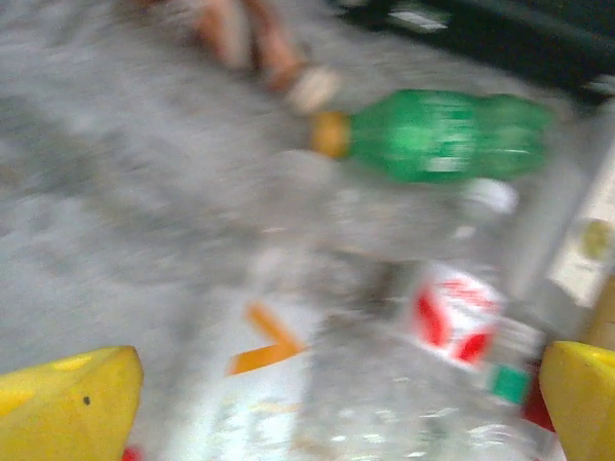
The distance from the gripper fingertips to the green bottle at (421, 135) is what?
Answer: Approx. 17.6 cm
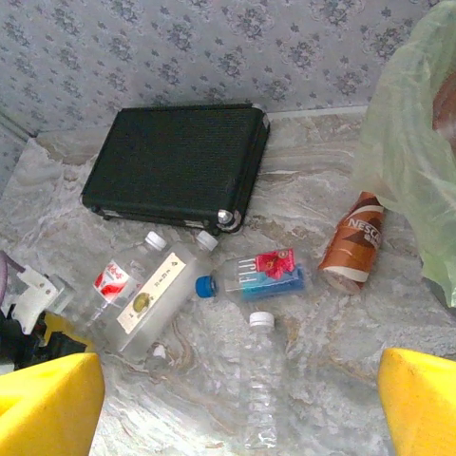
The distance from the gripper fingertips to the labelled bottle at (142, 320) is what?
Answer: Approx. 44.2 cm
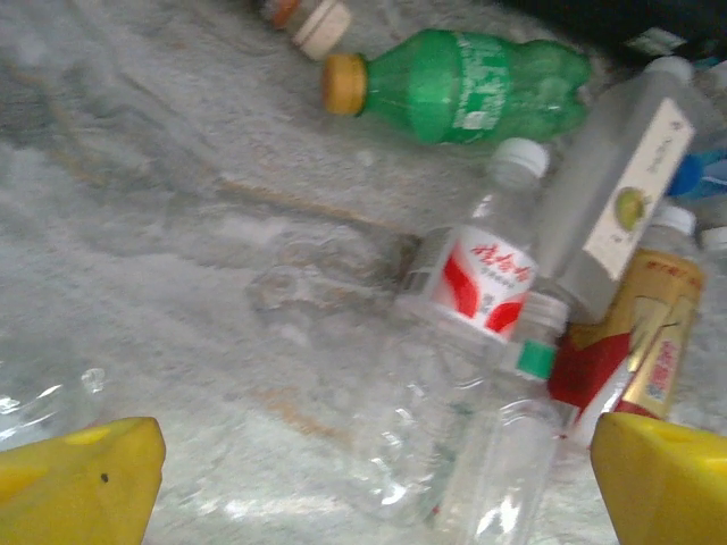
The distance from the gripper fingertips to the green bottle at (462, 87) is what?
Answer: Approx. 19.5 cm
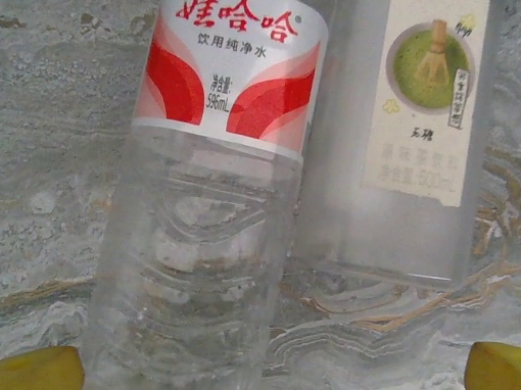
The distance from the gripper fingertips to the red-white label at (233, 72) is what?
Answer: Approx. 8.3 cm
